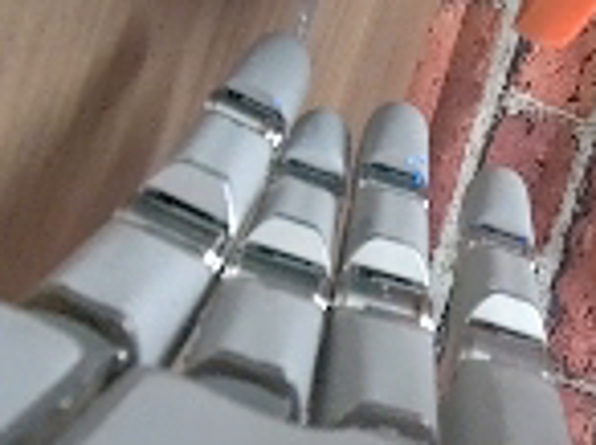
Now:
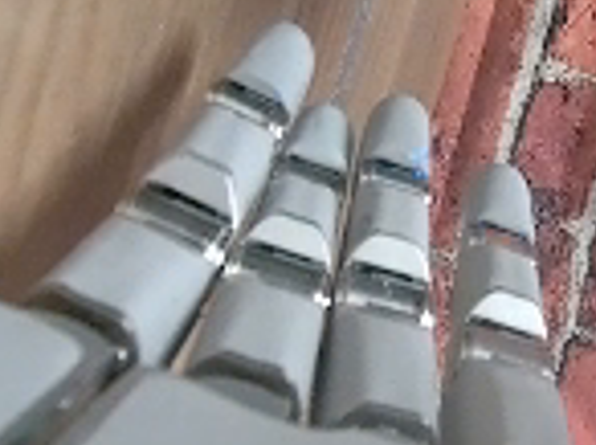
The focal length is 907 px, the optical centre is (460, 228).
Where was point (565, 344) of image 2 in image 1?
hidden
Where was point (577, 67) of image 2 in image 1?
[541, 99]
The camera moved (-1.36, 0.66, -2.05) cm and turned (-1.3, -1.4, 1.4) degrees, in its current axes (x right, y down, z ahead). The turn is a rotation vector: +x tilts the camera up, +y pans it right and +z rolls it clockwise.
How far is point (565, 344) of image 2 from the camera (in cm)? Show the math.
Same point in image 1: hidden, so can't triangulate
Estimated depth: about 62.5 cm
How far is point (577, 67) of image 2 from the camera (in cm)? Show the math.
Same point in image 1: (541, 99)
Lens distortion: small, but non-square pixels can throw off triangulation
Estimated depth: about 60.4 cm
